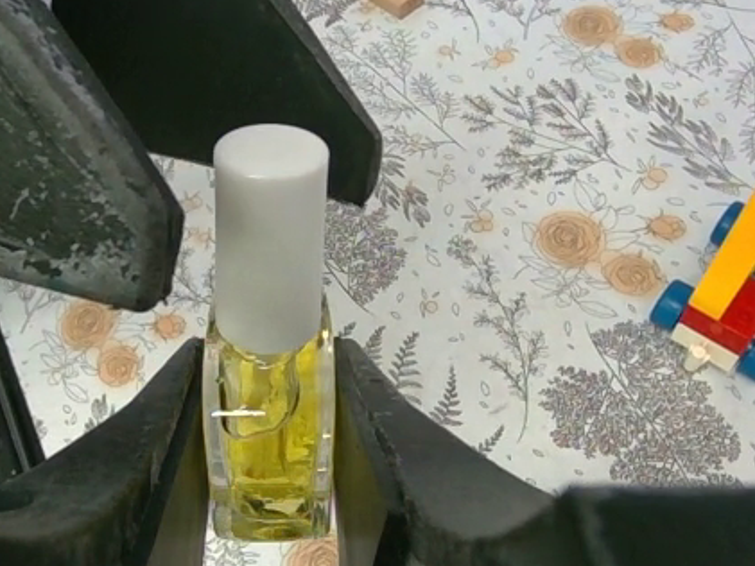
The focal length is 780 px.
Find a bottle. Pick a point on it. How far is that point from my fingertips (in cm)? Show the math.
Where the fingertips would meet: pixel (270, 356), depth ≈ 14.9 cm
Bottle: pixel (269, 360), depth ≈ 11.4 cm
Forward = object depth - fingertip depth = 11.4 - 14.9 = -3.5 cm
Right of the fingertips ≈ 0.0 cm
Down from the fingertips ≈ -0.4 cm
Total distance = sqrt(forward^2 + right^2 + down^2) = sqrt((-3.5)^2 + 0.0^2 + (-0.4)^2) = 3.5 cm
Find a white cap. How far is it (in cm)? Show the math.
Position in the image: (269, 154)
Edges: (271, 126), (271, 351)
Apparent size = 351 - 126 = 225 px
True size ≈ 3.2 cm
Distance from the camera = focal length * true size / apparent size = 780 * 3.2 / 225 = 11.1 cm
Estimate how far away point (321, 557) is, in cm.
39.7
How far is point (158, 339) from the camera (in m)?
0.48
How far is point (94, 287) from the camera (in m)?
0.08
